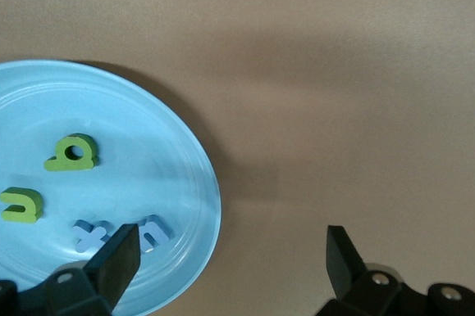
Prompt: From the wrist camera's point of view, how high or low is the blue plate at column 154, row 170 relative to the gripper's aim?
1. down: 2.2cm
2. up: 2.2cm
Response: 2

Prompt: Which way, and how far, should the hand shift sideways to be centered on the blue plate?
1. right: 6.0cm
2. left: 6.0cm
Response: 2

Prompt: Where along the depth axis is the blue plate, counting from the camera?
1. 89.8cm
2. 22.8cm
3. 45.2cm
Response: 2

